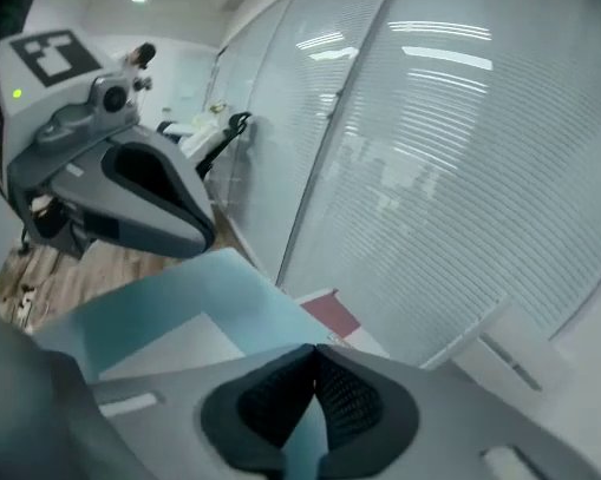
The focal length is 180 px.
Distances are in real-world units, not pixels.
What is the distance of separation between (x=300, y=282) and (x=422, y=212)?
0.704m

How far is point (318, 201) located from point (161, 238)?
2.484 ft

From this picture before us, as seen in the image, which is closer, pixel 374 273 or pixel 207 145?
pixel 374 273

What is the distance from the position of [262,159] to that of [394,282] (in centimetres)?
110.9

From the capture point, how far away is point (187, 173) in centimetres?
12.1

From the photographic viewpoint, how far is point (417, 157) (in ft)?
1.486

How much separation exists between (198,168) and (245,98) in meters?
0.865

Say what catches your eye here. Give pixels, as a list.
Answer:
- folder [172,296]

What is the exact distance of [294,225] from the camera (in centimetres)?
94.0

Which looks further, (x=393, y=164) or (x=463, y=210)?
(x=393, y=164)

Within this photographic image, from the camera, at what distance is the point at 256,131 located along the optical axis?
1237mm

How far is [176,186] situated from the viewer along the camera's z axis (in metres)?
0.108

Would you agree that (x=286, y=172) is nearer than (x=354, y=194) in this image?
No

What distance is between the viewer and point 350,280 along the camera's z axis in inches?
27.43

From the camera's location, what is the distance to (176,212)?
97 mm

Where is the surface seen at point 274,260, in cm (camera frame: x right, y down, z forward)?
(-17.4, 13.2, 117.4)

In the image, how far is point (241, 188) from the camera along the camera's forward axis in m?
1.524

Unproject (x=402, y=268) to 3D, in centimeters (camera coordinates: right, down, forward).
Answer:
(33.2, 8.9, 52.3)
